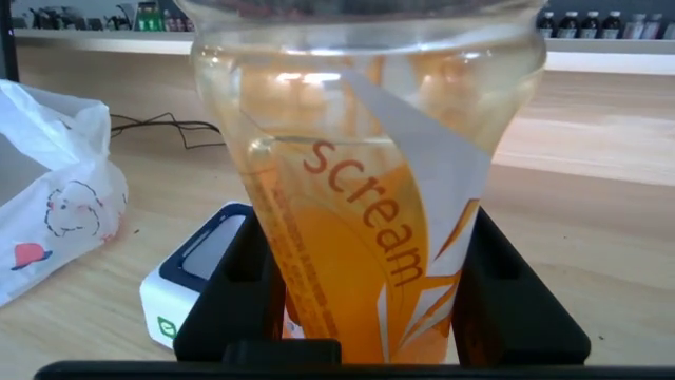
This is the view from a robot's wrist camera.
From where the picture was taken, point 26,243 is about 12.2 in away.
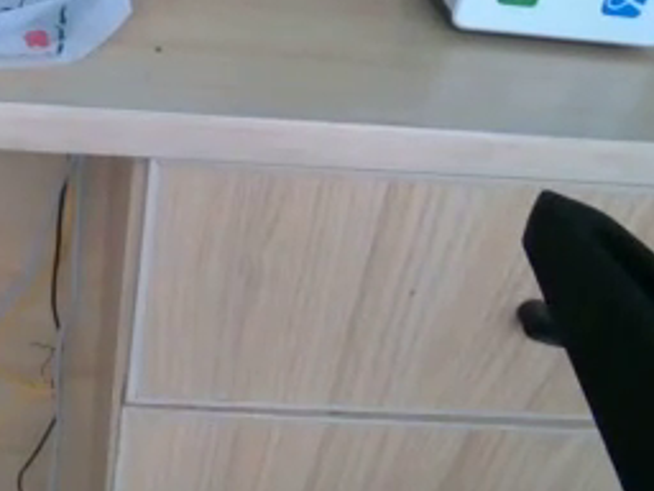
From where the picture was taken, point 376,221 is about 13.1 in away.
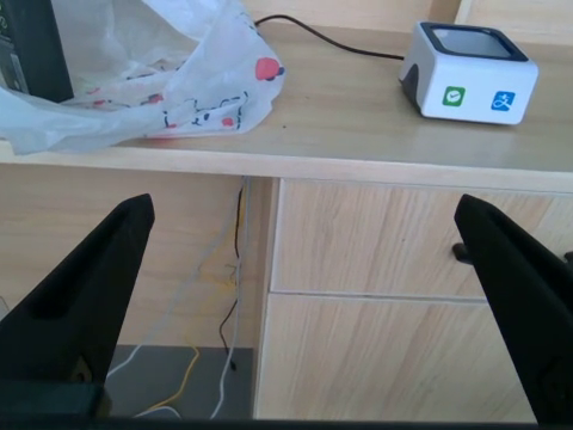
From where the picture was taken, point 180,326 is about 44.5 in away.
